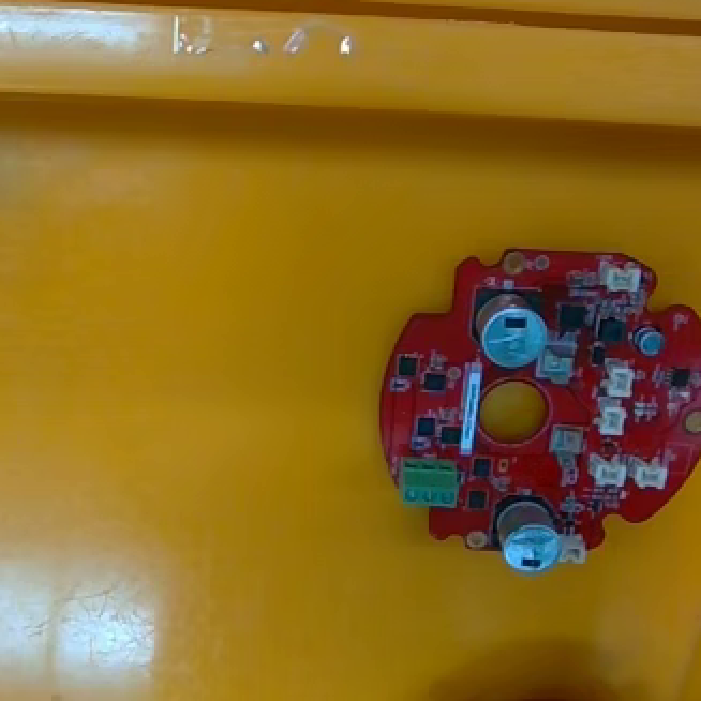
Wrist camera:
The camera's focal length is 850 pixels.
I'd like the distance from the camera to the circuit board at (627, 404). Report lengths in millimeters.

approximately 231 mm

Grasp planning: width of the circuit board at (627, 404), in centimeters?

approximately 8.6 cm

